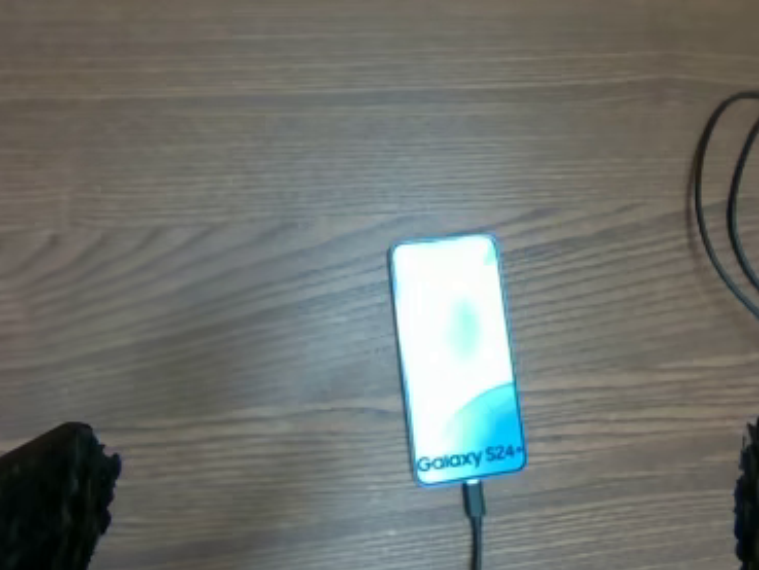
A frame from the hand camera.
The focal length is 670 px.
**how far till the fingertips are even with the phone near (445, 272)**
~32.4 cm

